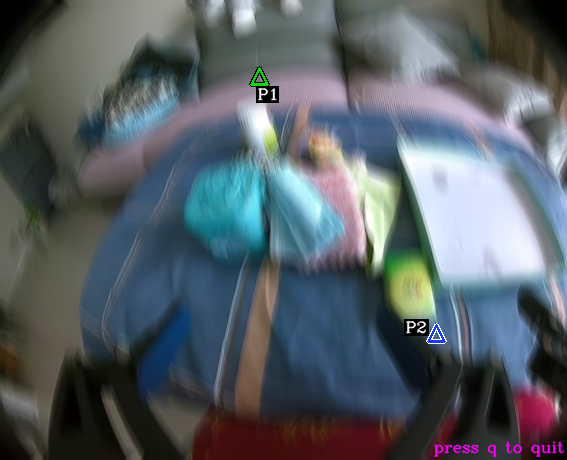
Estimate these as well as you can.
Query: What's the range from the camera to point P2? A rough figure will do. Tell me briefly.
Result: Somewhere near 6 inches.
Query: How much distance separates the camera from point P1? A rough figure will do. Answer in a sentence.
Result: Point P1 sits about 32 inches away.
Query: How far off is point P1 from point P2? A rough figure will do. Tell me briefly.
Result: About 44 inches apart.
